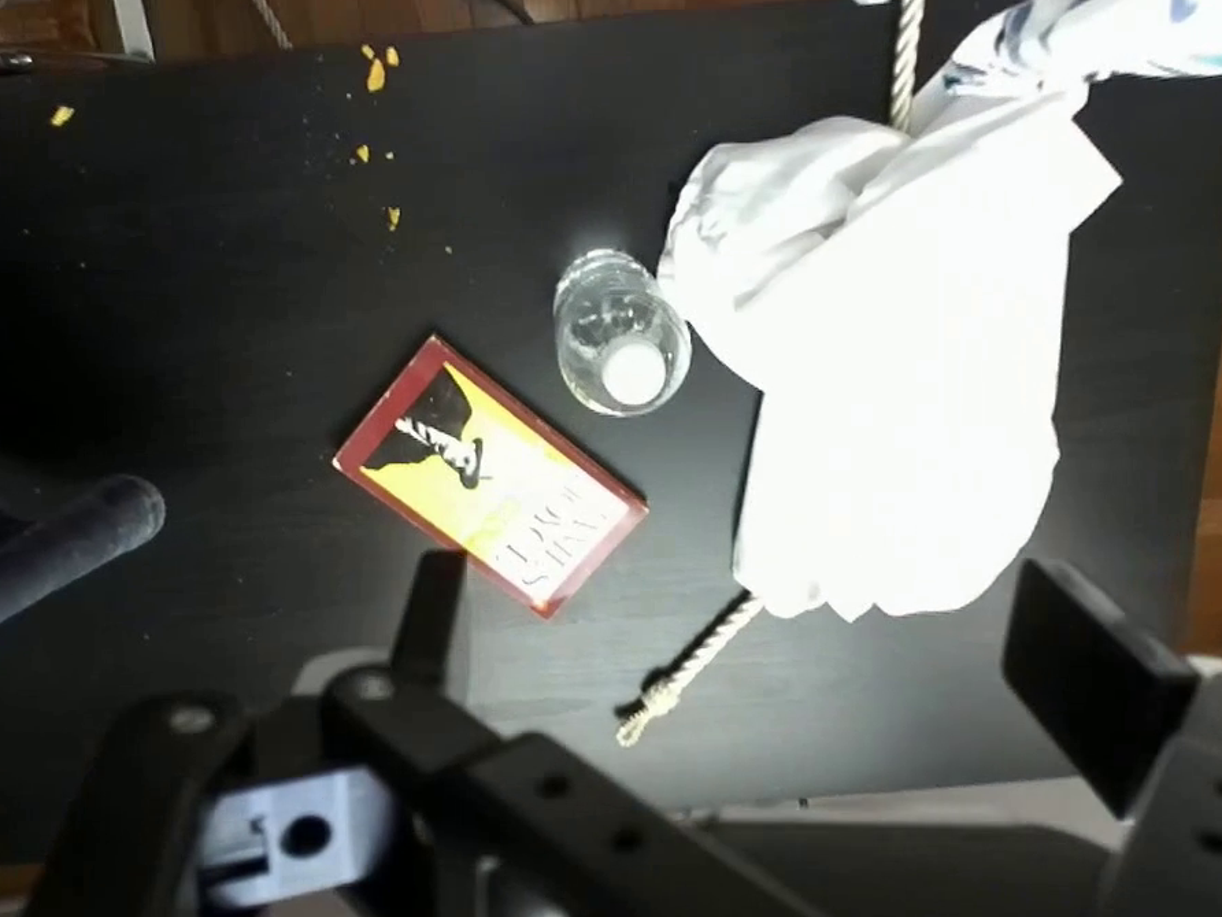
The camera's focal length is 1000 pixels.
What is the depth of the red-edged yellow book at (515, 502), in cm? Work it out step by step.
Actual span ≈ 18.4 cm
Edge pixels: (381, 396), (598, 568)
Span in the image = √((598 − 381)² + (568 − 396)²) = 277 px
Depth = focal length × actual span / span in the image = 1000 × 18.4 / 277 = 66.4 cm
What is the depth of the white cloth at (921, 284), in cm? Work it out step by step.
Actual span ≈ 22.8 cm
Edge pixels: (748, 143), (1056, 394)
Span in the image = √((1056 − 748)² + (394 − 143)²) = 397 px
Depth = focal length × actual span / span in the image = 1000 × 22.8 / 397 = 57.4 cm
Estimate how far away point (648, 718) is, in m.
0.720
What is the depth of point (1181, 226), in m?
0.617
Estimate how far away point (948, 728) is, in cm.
74.1
